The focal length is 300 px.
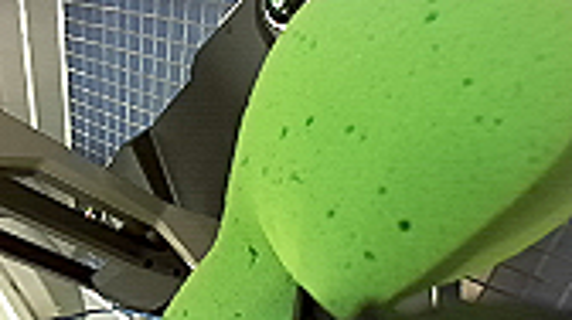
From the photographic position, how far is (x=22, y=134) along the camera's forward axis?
0.882ft

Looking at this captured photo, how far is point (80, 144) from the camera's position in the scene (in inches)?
42.03

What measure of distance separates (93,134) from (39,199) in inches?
34.22

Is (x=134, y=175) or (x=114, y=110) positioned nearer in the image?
(x=134, y=175)

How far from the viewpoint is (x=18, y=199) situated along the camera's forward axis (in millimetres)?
253

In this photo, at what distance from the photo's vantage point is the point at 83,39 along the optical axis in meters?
0.919

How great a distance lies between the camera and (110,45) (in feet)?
2.853

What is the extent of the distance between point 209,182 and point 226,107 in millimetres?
123

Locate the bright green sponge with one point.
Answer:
(410, 154)

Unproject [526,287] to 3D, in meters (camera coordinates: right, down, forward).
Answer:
(0.452, 0.228, 0.536)

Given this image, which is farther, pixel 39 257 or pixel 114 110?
pixel 114 110

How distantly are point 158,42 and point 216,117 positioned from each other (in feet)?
1.604

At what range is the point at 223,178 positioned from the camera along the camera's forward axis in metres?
0.441

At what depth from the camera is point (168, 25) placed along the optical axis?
2.484ft

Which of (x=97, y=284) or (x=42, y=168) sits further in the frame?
(x=97, y=284)

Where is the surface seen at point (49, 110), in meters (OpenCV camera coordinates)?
(-0.781, -0.178, 1.010)

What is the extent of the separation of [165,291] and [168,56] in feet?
2.079

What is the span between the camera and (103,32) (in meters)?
0.870
